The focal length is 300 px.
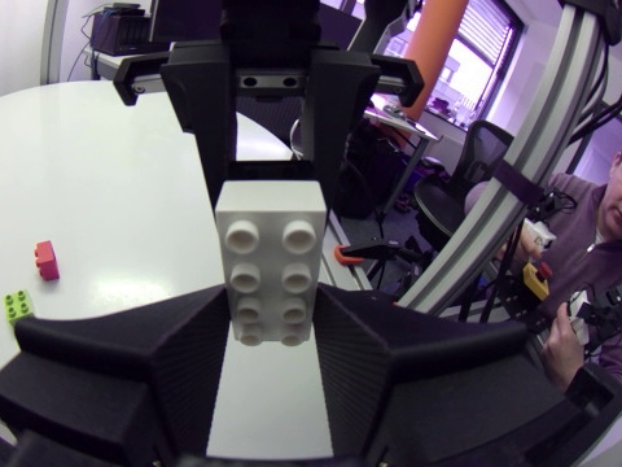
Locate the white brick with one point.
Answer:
[272,260]

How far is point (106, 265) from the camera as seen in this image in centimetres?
27.9

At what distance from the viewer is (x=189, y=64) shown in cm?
9.9

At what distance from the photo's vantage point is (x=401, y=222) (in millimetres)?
2190

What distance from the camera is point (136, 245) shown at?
320mm

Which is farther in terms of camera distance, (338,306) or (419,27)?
(419,27)

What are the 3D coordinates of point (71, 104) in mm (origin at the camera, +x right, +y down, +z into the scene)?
(-589, -318, 501)

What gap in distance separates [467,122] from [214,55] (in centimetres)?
380.0

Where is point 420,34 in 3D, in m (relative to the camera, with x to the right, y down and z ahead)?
(0.905, -1.475, 1.768)

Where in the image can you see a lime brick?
[18, 305]

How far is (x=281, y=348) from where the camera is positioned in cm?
30.3

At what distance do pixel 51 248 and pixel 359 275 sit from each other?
1.226 ft

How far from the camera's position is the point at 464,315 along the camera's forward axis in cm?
24.2

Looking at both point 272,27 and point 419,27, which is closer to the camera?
point 272,27

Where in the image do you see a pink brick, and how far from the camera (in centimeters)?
[46,260], 21.1 centimeters

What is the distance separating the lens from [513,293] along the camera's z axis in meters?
0.48

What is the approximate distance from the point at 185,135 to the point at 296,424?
0.58m

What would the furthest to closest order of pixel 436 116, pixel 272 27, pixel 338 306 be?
pixel 436 116, pixel 272 27, pixel 338 306

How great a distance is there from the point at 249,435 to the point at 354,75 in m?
0.28

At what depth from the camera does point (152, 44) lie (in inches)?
40.37
